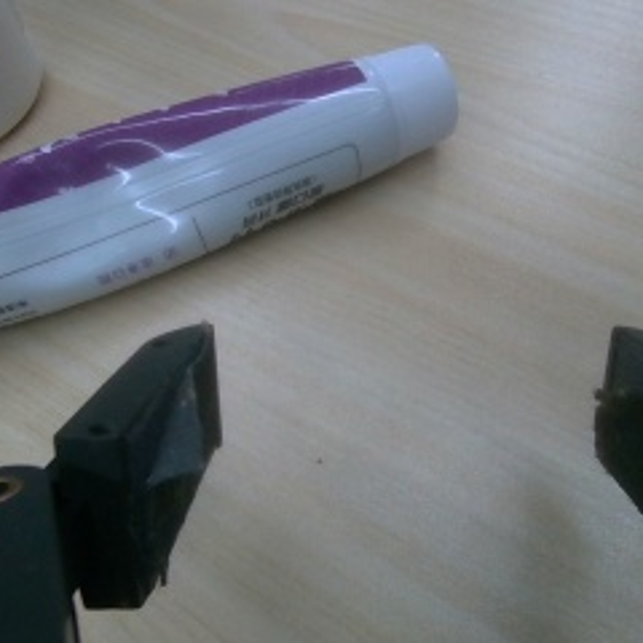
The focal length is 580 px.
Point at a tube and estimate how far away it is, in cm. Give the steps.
Position in the image: (129, 196)
Opposite edges: (88, 133), (140, 279)
Size in the image = √((140 − 88)² + (279 − 133)²) = 155 px
True size ≈ 3.6 cm
Distance from the camera = focal length × true size / size in the image = 580 × 3.6 / 155 = 13.5 cm
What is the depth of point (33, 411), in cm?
13.5
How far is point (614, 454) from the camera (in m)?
0.090
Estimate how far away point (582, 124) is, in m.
0.178
